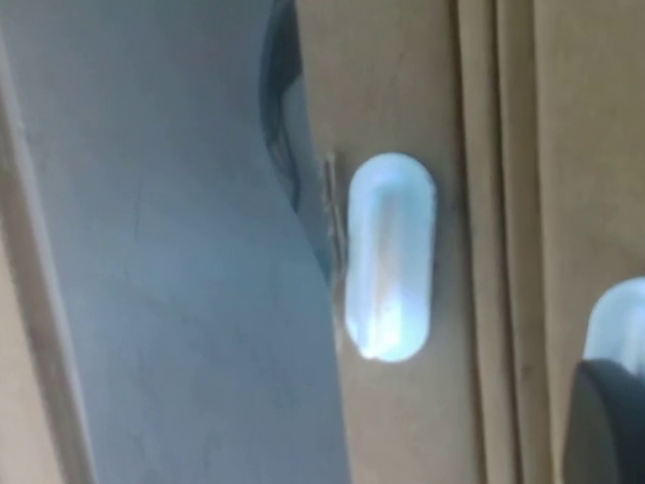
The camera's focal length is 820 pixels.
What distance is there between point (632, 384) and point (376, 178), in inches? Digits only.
2.4
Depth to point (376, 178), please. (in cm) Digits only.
14.7
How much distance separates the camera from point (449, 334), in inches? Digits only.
6.0
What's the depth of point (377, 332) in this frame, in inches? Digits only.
6.0
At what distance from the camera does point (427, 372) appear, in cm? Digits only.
15.4
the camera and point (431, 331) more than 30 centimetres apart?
No
